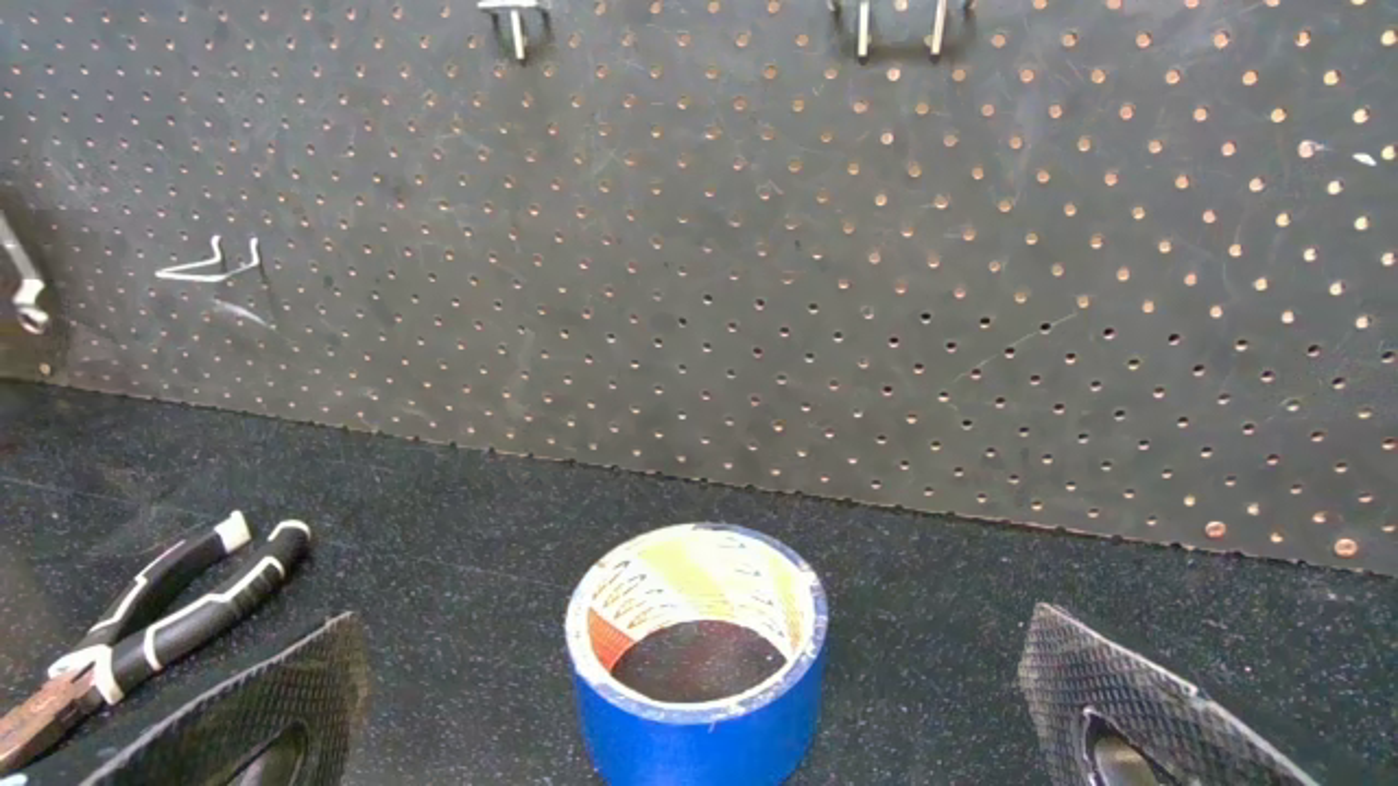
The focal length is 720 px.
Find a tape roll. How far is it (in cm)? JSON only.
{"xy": [695, 570], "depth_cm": 28.5}
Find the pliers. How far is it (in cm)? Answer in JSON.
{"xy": [134, 642], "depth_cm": 28.7}
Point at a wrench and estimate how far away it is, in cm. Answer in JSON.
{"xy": [36, 319], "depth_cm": 48.4}
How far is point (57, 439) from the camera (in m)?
0.442
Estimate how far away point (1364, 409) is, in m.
0.290
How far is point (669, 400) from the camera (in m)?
0.380
